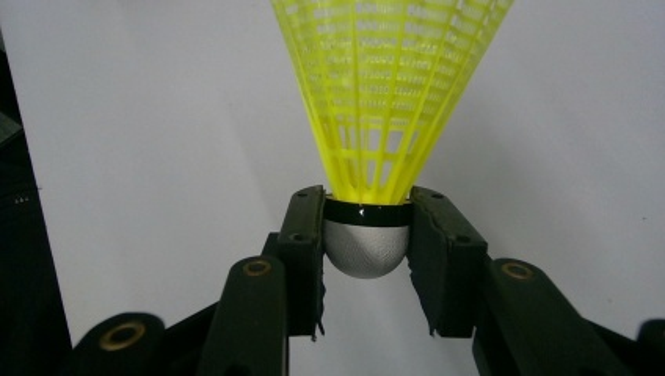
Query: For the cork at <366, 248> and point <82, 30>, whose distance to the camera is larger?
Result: point <82, 30>
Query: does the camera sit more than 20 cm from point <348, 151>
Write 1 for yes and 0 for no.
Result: 0
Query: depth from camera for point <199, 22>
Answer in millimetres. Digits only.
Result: 231
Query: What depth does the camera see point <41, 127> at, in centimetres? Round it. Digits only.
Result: 23
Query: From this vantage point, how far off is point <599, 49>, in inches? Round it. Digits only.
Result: 7
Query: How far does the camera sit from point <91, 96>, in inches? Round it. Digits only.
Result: 9
